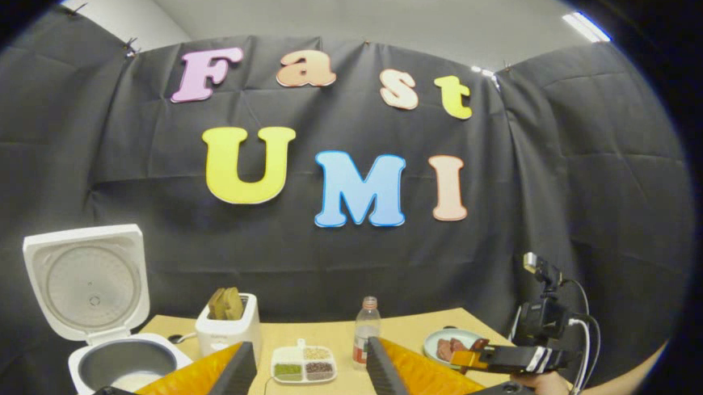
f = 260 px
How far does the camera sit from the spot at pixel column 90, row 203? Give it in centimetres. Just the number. 65.4
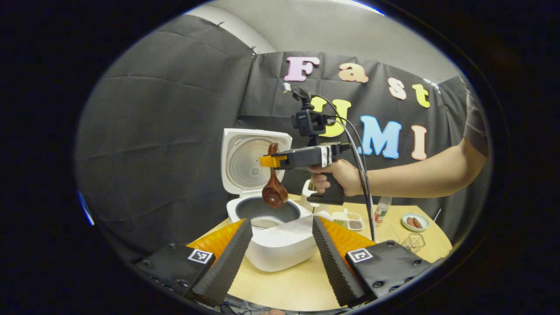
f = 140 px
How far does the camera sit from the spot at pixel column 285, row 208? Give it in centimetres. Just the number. 51.4
